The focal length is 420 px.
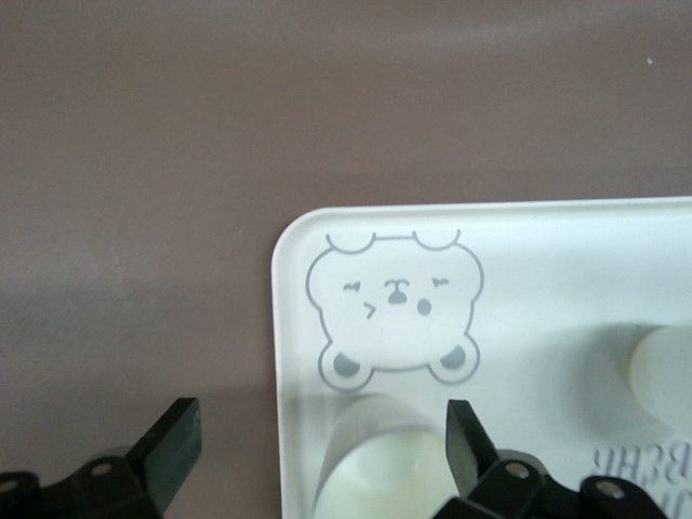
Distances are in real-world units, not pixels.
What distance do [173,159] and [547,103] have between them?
22.7 cm

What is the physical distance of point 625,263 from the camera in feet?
0.833

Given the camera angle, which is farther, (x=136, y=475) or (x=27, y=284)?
(x=27, y=284)

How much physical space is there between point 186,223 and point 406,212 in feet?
0.411

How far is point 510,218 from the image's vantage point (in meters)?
0.249

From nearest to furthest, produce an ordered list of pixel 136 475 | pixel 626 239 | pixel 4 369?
1. pixel 136 475
2. pixel 4 369
3. pixel 626 239

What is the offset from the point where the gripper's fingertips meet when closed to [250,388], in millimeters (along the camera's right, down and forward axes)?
(-45, 8, 71)

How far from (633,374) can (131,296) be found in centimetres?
29.5

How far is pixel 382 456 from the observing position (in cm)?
23.7

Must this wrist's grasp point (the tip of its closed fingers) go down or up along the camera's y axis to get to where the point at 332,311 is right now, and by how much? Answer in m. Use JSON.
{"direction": "up", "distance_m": 0.035}

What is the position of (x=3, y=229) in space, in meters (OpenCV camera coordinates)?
(-0.190, -0.019, 0.228)

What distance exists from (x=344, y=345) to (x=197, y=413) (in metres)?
0.103

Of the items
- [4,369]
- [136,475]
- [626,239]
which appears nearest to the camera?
[136,475]

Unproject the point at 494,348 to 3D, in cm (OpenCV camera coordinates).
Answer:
(8.6, 5.0, 24.6)

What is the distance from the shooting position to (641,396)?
0.788 ft

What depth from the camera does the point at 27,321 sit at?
0.746ft

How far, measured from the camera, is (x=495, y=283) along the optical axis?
0.813ft

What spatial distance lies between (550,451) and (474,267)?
0.388 ft

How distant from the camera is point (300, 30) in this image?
24.7 cm

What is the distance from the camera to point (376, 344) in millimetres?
241

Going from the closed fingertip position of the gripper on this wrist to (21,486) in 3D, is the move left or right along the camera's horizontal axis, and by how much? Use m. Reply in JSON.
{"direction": "left", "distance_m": 0.067}

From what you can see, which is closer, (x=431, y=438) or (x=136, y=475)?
(x=136, y=475)

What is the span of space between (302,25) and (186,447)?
231mm

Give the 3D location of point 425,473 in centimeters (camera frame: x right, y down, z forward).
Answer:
(4.3, 11.9, 23.8)

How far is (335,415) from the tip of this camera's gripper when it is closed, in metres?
0.077

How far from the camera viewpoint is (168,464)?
0.126 meters
